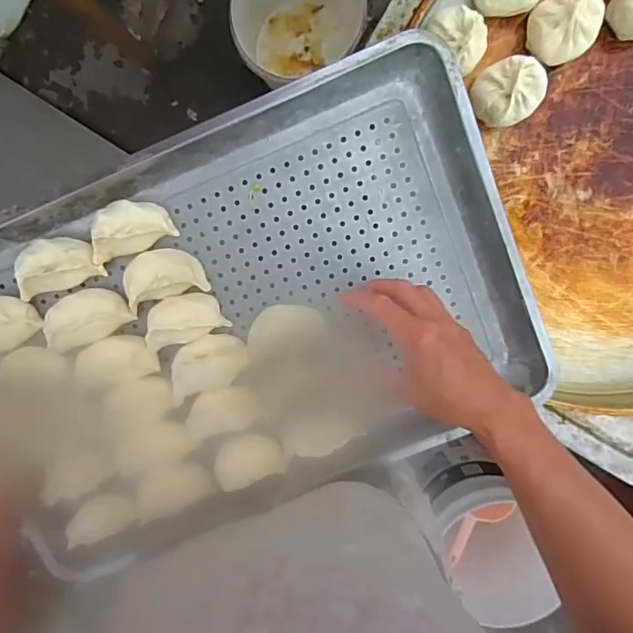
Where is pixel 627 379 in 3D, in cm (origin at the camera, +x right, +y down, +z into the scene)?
(37.0, 7.5, 61.6)

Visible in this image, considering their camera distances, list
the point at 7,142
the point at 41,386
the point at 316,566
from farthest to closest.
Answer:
the point at 7,142, the point at 41,386, the point at 316,566

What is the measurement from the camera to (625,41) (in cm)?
54.5

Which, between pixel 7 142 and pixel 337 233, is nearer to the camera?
pixel 337 233

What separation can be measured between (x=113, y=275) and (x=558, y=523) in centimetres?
46.6

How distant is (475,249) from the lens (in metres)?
0.531

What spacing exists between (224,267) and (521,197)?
1.143ft

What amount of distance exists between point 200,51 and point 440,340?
44.66 inches

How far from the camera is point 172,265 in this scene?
491mm

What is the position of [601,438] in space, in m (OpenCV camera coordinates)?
(0.371, 0.161, 0.671)

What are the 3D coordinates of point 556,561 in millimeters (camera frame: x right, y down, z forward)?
(177, 183, 379)

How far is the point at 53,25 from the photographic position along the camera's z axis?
1185mm

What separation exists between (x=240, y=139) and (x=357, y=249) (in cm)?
16.9

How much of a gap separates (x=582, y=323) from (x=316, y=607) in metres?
0.488

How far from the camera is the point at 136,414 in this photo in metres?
0.511

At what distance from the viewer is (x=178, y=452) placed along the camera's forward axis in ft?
1.723

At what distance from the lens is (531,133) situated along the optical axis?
1.839ft

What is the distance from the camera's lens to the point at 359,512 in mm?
444

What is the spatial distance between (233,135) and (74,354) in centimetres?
28.9

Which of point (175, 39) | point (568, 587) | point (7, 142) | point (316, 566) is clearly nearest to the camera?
point (316, 566)

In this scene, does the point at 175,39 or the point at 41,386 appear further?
the point at 175,39

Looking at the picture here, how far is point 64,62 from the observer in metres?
1.185

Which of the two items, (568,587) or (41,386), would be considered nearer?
(568,587)
